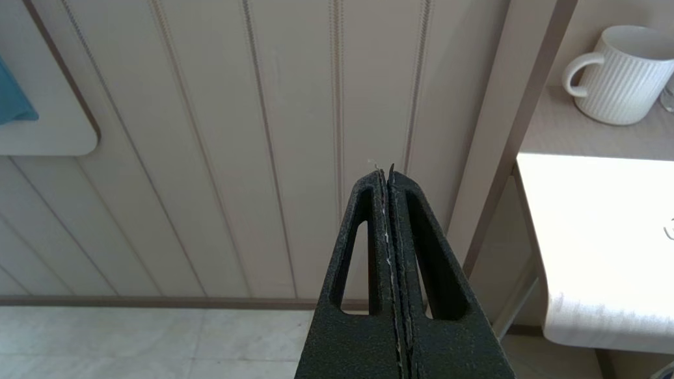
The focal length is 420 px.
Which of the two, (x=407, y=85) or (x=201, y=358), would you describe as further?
(x=201, y=358)

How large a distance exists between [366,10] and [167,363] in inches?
37.17

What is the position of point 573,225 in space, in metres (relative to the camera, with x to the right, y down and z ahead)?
(0.244, 0.037, 0.433)

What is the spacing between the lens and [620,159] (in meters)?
0.496

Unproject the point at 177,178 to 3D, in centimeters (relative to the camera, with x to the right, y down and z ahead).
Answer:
(-29.9, -2.0, 81.4)

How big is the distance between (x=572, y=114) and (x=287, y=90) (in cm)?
40.5

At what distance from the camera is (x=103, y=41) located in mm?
621

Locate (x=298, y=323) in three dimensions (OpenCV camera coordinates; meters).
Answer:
(-0.102, 0.354, 1.121)

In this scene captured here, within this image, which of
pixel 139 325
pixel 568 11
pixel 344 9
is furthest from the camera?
pixel 139 325

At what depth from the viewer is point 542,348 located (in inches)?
42.24

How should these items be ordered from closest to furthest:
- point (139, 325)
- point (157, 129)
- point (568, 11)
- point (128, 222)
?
point (568, 11), point (157, 129), point (128, 222), point (139, 325)

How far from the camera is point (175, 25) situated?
1.966ft

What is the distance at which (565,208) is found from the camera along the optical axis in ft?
1.468

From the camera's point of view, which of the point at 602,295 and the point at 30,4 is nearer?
the point at 602,295

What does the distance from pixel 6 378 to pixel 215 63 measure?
100.7 centimetres

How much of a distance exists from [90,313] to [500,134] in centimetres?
114.1

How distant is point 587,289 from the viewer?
1.269 feet

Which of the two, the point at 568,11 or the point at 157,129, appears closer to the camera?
the point at 568,11

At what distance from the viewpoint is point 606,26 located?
1.778ft

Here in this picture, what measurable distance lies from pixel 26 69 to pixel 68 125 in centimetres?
10.3

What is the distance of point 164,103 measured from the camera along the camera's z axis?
0.694m

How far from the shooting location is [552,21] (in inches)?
15.02

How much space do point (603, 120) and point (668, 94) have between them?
4.03 inches
